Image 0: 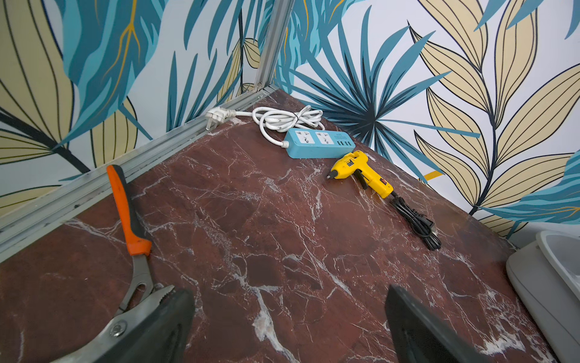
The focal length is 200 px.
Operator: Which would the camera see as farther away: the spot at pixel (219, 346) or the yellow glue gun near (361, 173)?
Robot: yellow glue gun near (361, 173)
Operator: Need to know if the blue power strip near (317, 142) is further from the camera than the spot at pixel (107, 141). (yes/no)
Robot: yes
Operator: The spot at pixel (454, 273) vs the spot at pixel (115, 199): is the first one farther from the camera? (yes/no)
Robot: yes
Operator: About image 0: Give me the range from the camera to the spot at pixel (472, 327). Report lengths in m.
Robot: 0.313
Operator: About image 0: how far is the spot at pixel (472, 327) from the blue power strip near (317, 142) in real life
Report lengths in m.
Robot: 0.373
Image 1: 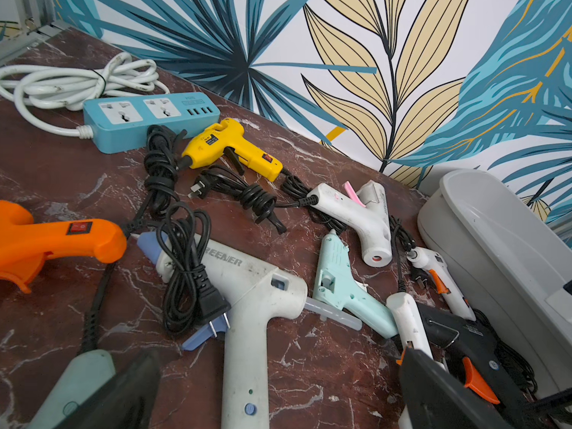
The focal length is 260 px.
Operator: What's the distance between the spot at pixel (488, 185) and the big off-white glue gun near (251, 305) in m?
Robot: 0.629
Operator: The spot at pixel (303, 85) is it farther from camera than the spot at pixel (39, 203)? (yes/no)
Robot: yes
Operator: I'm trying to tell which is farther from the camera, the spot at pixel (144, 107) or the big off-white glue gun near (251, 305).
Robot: spot at pixel (144, 107)
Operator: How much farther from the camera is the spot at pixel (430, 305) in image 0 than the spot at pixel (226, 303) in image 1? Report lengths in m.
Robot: 0.098
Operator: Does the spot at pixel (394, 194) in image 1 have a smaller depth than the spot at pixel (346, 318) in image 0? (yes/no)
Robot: no
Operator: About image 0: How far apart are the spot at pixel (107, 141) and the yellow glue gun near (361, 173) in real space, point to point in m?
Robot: 0.428
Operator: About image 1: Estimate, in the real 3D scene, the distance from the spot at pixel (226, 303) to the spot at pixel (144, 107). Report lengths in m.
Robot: 0.244
